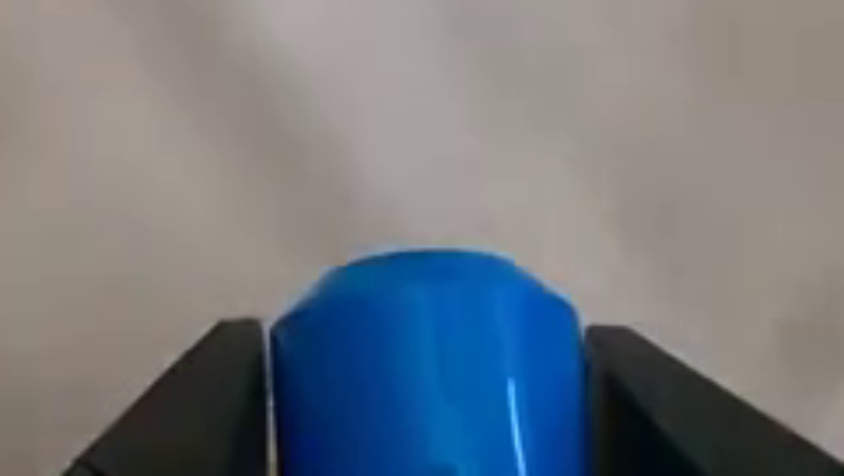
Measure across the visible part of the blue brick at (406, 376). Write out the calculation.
Actual size ~ 2.5 cm
Edges: (276, 383), (584, 368)
Apparent size = sqrt((584 - 276)**2 + (383 - 368)**2) = 308 px
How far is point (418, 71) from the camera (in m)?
0.290
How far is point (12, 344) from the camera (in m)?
0.271
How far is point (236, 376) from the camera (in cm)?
8.9
